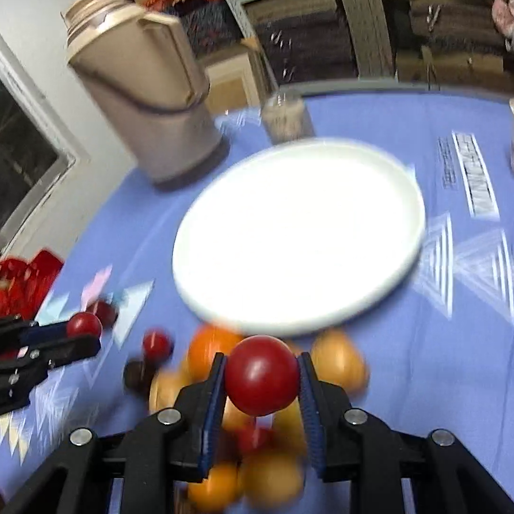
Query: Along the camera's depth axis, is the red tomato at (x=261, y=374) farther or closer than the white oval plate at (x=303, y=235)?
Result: Closer.
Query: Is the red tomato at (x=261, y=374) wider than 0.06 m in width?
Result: No.
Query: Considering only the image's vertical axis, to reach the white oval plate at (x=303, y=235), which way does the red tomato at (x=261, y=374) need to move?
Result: Up.
